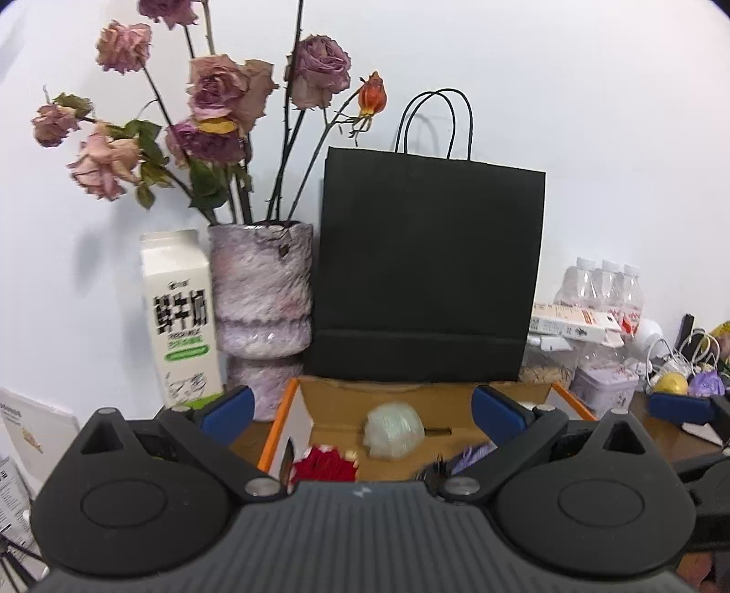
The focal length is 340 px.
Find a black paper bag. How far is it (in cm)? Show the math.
Position in the image: (429, 247)
Opposite edges: (413, 381), (437, 158)
Size in pixels = sqrt((437 - 413)^2 + (381 - 158)^2) = 224 px
Physical size: about 25.4 cm
Distance from the camera = focal length * physical size / size in pixels = 340 * 25.4 / 224 = 38.6 cm
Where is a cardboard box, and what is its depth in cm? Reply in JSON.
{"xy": [318, 410], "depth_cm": 38.5}
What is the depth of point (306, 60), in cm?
22.9
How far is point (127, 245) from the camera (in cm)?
44.3
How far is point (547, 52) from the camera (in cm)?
38.7
